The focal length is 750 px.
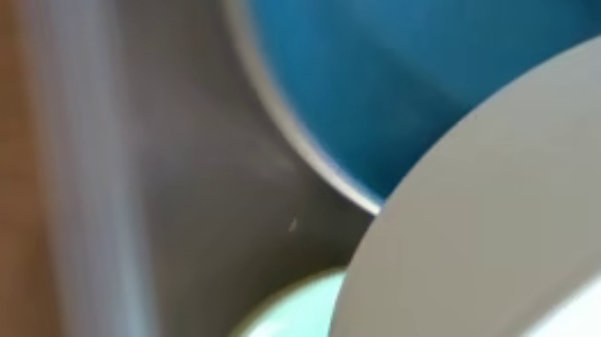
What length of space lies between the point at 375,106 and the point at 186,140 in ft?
0.24

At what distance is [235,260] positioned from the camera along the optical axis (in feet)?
0.97

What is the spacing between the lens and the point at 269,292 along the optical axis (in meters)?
0.30

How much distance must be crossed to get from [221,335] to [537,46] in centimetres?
17.6

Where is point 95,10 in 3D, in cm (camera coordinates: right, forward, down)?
(-7.7, 28.3, -5.9)

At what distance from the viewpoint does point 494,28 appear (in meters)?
0.31

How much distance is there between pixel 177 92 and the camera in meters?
0.29

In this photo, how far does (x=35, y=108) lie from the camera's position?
277 mm

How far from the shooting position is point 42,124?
0.28 m

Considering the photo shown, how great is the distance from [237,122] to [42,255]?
0.289ft

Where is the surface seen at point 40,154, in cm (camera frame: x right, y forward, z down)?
(-9.5, 27.7, -0.5)

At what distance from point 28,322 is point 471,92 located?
0.19 meters

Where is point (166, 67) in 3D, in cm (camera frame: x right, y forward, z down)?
(-5.1, 28.9, -3.9)

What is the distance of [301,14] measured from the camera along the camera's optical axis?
0.897ft

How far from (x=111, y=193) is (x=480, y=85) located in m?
0.15

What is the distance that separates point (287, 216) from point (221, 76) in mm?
62

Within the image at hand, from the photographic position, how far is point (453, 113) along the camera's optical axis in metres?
0.30

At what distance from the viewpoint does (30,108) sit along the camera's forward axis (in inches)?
10.90
